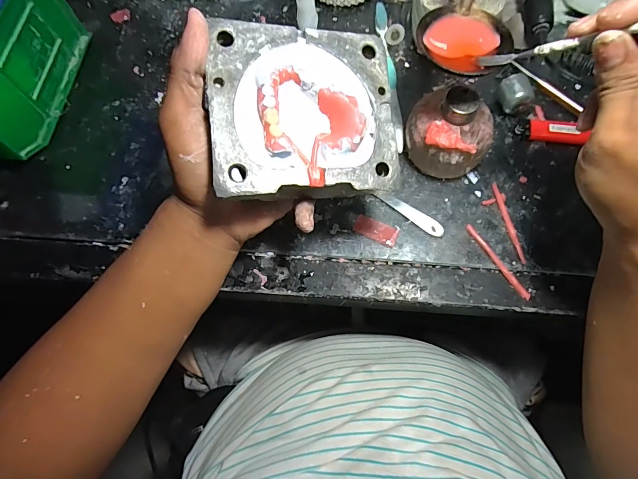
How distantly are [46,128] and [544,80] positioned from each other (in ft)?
1.62

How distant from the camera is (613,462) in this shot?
0.28 meters

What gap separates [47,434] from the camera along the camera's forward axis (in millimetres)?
269

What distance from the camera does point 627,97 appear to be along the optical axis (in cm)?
19.2

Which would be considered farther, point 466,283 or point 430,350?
point 430,350

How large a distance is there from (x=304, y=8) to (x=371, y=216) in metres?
0.21

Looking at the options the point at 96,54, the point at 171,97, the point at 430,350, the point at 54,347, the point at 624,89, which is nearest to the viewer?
the point at 624,89

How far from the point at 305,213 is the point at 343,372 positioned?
153 millimetres

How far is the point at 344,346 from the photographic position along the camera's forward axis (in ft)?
1.18

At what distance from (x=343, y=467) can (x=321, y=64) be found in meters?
0.28

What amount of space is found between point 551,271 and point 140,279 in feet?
1.08

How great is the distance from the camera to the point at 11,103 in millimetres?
344

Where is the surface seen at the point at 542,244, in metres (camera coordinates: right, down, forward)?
(0.202, 0.005, 0.321)

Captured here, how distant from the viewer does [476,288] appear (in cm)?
31.4

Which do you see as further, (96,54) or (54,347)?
(96,54)

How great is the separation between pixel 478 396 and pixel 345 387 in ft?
0.39

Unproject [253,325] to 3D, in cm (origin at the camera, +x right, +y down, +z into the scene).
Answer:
(-7.7, 10.3, 46.1)

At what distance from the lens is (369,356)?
344 millimetres

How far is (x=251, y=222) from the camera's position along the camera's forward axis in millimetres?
288

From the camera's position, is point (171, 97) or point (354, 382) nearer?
point (171, 97)

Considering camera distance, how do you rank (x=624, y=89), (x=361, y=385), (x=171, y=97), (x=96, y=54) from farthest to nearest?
(x=96, y=54) > (x=361, y=385) > (x=171, y=97) > (x=624, y=89)

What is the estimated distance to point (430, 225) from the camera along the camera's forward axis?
0.33m

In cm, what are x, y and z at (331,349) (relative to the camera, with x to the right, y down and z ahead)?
(1.3, 10.5, 35.9)
